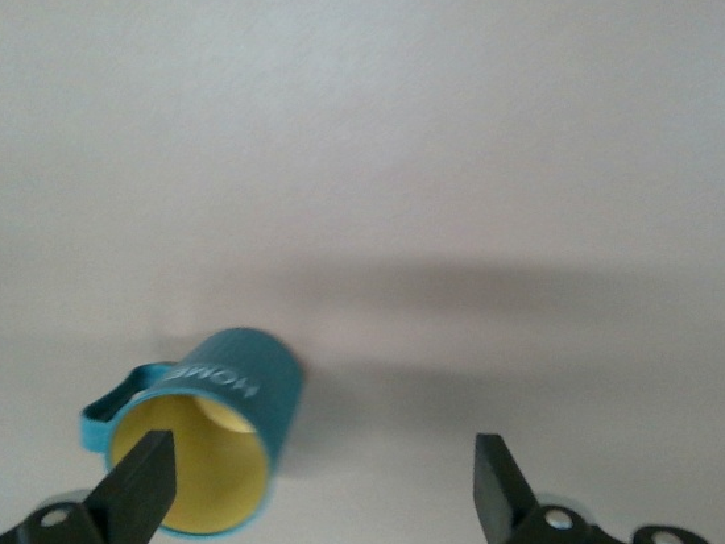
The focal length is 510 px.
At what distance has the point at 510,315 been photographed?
311 mm

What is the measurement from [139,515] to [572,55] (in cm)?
29.1

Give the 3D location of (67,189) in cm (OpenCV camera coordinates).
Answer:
(-18.5, -5.2, 31.8)

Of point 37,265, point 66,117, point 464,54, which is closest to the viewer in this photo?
point 464,54

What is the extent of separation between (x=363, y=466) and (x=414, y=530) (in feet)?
0.19

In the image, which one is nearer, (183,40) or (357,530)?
(183,40)

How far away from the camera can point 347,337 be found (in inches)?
12.74

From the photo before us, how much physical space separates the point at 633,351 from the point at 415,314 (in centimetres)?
13.4

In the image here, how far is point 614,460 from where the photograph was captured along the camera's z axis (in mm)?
325

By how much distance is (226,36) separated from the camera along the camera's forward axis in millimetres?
290

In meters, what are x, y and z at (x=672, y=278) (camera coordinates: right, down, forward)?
(0.183, 0.004, 0.298)

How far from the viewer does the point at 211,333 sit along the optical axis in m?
0.33

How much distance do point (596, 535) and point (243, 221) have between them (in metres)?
0.26

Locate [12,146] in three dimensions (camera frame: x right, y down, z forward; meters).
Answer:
(-0.219, -0.079, 0.315)

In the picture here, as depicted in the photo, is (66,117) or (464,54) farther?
(66,117)

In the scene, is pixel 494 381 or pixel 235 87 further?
pixel 494 381

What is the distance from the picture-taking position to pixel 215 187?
310mm

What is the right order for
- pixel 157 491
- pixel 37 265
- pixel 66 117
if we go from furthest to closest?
pixel 37 265, pixel 66 117, pixel 157 491

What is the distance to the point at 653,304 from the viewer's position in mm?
302

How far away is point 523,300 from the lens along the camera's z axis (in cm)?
30.9

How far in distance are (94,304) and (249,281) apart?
0.352 feet

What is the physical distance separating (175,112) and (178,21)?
5.1 cm

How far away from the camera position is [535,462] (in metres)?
0.33
